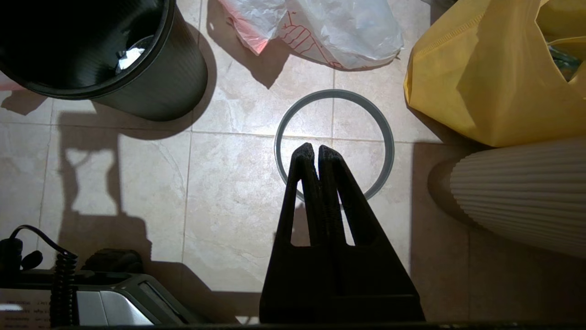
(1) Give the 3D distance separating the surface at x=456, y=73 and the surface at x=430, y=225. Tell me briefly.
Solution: ~0.311 m
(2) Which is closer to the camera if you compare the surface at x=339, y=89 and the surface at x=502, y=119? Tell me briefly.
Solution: The surface at x=502, y=119, I think.
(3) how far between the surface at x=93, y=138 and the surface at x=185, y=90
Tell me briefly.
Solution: About 0.263 m.
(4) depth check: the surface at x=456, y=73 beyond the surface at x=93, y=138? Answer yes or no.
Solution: no
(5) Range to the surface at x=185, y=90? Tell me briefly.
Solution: The camera is 0.536 m from the surface at x=185, y=90.
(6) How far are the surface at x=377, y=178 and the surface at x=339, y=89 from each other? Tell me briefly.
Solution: The distance is about 0.208 m.
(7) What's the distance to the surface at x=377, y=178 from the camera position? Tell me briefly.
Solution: 0.626 m.
